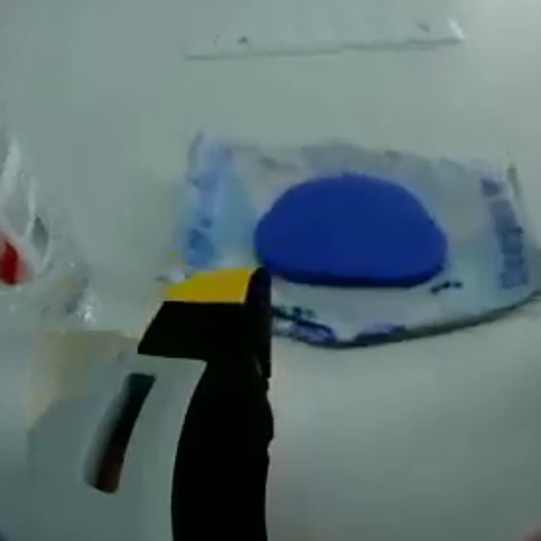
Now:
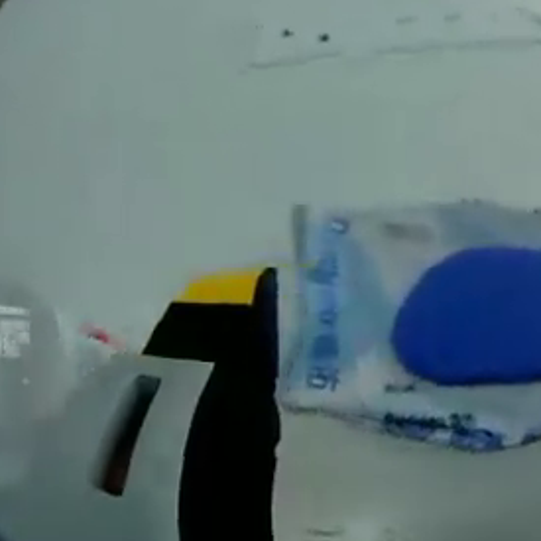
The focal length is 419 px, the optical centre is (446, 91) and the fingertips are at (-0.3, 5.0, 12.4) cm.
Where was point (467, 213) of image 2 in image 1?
[328, 152]
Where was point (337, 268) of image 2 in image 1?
[217, 183]
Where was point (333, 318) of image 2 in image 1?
[210, 221]
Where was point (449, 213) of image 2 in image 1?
[312, 151]
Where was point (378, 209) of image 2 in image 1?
[258, 146]
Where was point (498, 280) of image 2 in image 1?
[348, 202]
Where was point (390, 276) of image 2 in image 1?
[257, 193]
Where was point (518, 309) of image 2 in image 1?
[361, 224]
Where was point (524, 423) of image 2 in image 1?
[360, 323]
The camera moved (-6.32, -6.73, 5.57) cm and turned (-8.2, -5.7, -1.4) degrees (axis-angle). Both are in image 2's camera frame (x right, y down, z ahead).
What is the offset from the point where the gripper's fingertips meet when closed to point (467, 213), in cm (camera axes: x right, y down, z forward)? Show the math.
Same point in image 1: (328, 152)
Lens distortion: small
Without the rotation = (328, 152) rotated by (8.2, 5.7, 1.4) degrees = (372, 89)
Disparity in y = 89 − 213 = -124 px
Pixels from centre = 89 − 91 = -2 px
Depth = (focal length × move down − pixels from centre × move ahead) / disparity = (419 × (-6.73) − (-2) × 5.57) / (-124) = (-2819.87 − (-11.14)) / (-124) = -2808.73 / (-124) = 22.7 cm
Right of the camera ≈ 1.2 cm
Down from the camera ≈ 6.8 cm
Offset = (right, down, depth) − fingertips = (1.2, 6.8, 22.7) − (-0.3, 5.0, 12.4) = (1.5, 1.8, 10.3) cm
Would closing now pinch that exact spot? no
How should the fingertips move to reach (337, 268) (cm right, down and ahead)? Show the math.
Same point in image 1: (217, 183)
Lens distortion: large, but it mostly cancels out here
Without the rotation = (217, 183) rotated by (8.2, 5.7, 1.4) degrees = (271, 114)
Disparity in y = 114 − 268 = -154 px
Pixels from centre = 114 − 91 = 23 px
Depth = (focal length × move down − pixels from centre × move ahead) / disparity = (419 × (-6.73) − 23 × 5.57) / (-154) = (-2819.87 − 128.11) / (-154) = -2947.98 / (-154) = 19.1 cm
Right of the camera ≈ -5.5 cm
Down from the camera ≈ 8.9 cm
Offset = (right, down, depth) − fingertips = (-5.5, 8.9, 19.1) − (-0.3, 5.0, 12.4) = (-5.2, 3.9, 6.7) cm
Would closing now pinch that exact spot? no
